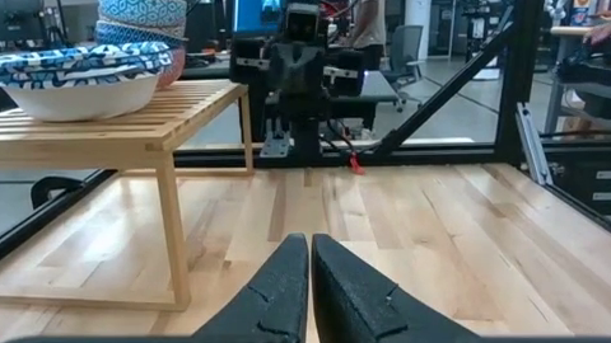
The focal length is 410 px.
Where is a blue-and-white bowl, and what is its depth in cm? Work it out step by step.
Pixel: (133, 8)
Edge pixels: (99, 2), (185, 16)
Apparent size = √((185 - 99)² + (16 - 2)²) = 87 px
Actual size ≈ 10.6 cm
Depth = focal length · actual size / apparent size = 410 · 10.6 / 87 = 50.0 cm
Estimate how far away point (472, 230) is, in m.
0.504
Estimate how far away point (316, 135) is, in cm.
74.7
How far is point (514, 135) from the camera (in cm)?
70.4
